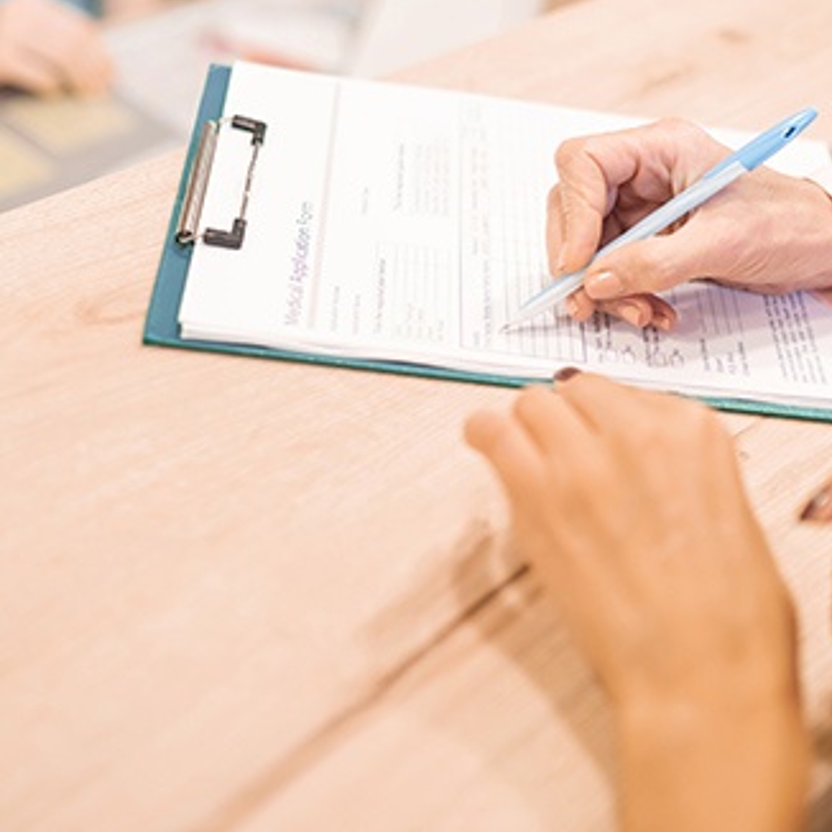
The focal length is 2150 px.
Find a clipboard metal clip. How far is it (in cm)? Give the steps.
Pixel: (205, 174)
Edge pixels: (202, 238), (238, 116)
Size in the image = sqrt((238 - 202)**2 + (238 - 116)**2) = 127 px
True size ~ 4.6 cm
Distance = focal length * true size / size in the image = 2150 * 4.6 / 127 = 77.9 cm
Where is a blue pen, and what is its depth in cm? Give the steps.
Pixel: (677, 208)
Edge pixels: (504, 327), (815, 111)
Size in the image = sqrt((815 - 504)**2 + (327 - 111)**2) = 379 px
True size ~ 13.7 cm
Distance = focal length * true size / size in the image = 2150 * 13.7 / 379 = 77.7 cm
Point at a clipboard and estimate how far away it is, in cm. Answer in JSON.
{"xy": [236, 233], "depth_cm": 76.5}
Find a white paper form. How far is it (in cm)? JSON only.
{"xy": [473, 253], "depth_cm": 79.4}
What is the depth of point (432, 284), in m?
0.772
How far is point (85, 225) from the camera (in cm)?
77.2
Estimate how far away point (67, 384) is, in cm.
70.9
